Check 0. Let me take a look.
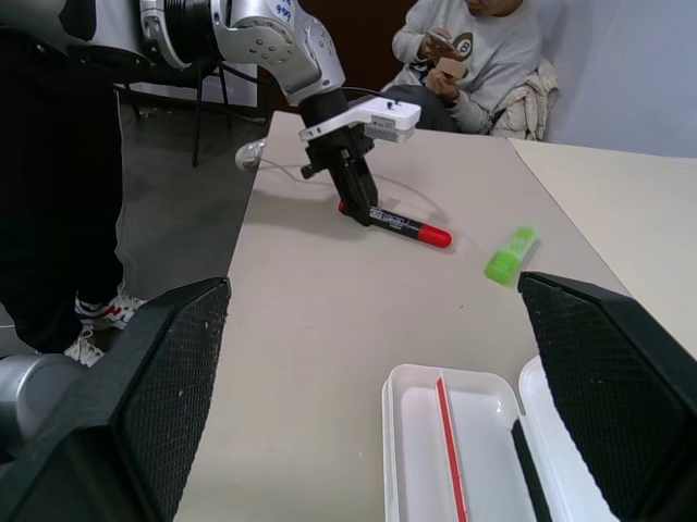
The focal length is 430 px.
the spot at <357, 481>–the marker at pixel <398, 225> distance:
26.8 centimetres
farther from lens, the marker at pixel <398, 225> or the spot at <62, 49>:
The marker at pixel <398, 225>
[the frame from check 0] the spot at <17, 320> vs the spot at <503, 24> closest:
The spot at <17, 320>
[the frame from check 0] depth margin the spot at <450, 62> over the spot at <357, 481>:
73.6 centimetres
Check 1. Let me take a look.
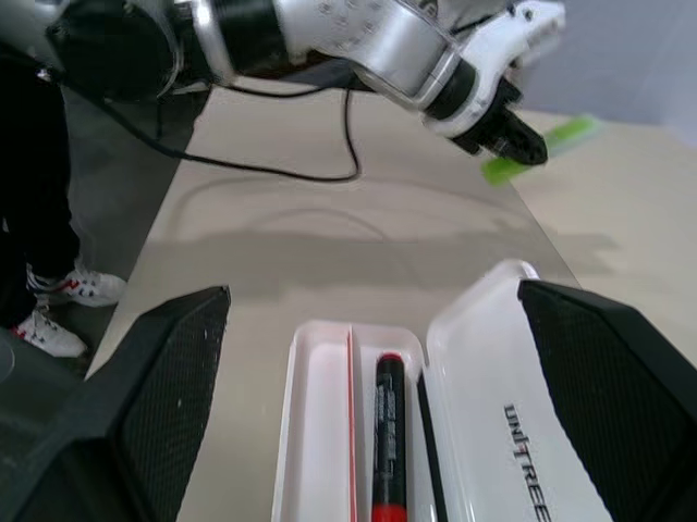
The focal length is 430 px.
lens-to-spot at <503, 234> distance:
46.5 centimetres
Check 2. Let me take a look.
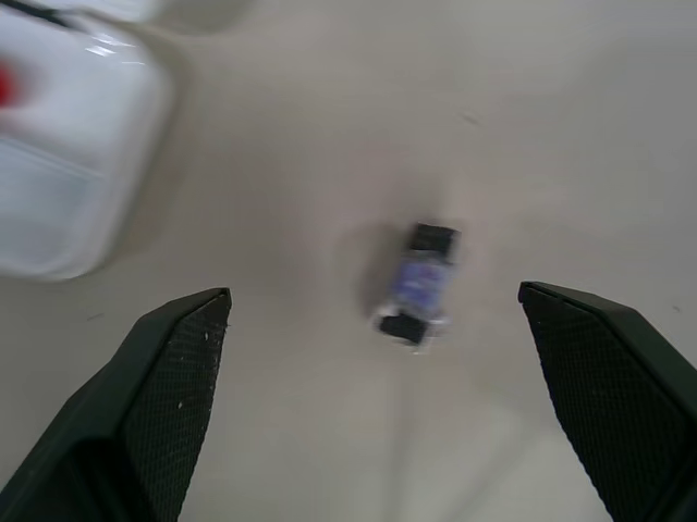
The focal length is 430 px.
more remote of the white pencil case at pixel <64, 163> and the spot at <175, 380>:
The white pencil case at pixel <64, 163>
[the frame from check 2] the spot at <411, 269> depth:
14.3 centimetres
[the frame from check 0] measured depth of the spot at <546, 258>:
47.2 centimetres
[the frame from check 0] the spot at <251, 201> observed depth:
50.0 centimetres
